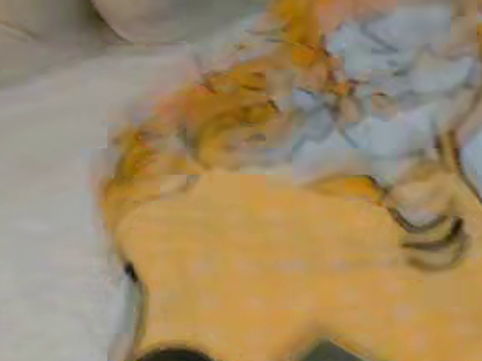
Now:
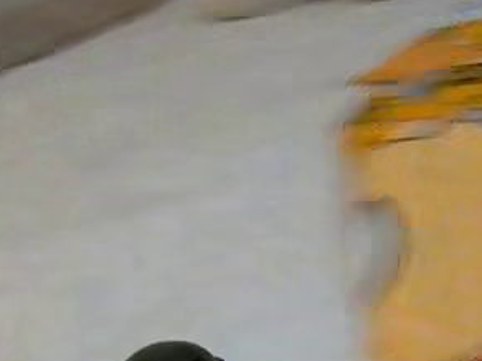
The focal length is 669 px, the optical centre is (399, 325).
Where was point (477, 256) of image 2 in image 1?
[226, 309]
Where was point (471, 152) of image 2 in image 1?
[222, 199]
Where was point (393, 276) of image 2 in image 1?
[138, 346]
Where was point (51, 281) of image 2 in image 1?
out of view
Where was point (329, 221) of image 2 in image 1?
[86, 294]
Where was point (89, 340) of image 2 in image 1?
out of view
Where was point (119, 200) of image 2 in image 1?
out of view
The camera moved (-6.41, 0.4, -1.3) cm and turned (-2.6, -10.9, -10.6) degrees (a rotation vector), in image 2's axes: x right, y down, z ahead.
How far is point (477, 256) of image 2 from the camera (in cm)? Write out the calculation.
Same point in image 1: (226, 309)
Lens distortion: small
Without the rotation = (226, 309) rotated by (2.6, 10.9, 10.6) degrees = (364, 260)
Disparity in x = 364 - 477 = -113 px
Pixels from centre = 364 - 399 = -35 px
Depth = (focal length · move right - pixels from centre · move ahead) / disparity = (669 · (-6.41) - (-35) · (-1.3)) / (-113) = (-4288.29 - 45.5) / (-113) = -4333.79 / (-113) = 38.4 cm
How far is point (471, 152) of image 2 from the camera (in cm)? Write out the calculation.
Same point in image 1: (222, 199)
Lens distortion: small
Without the rotation = (222, 199) rotated by (2.6, 10.9, 10.6) degrees = (380, 153)
Disparity in x = 380 - 471 = -91 px
Pixels from centre = 380 - 399 = -19 px
Depth = (focal length · move right - pixels from centre · move ahead) / disparity = (669 · (-6.41) - (-19) · (-1.3)) / (-91) = (-4288.29 - 24.7) / (-91) = -4312.99 / (-91) = 47.4 cm
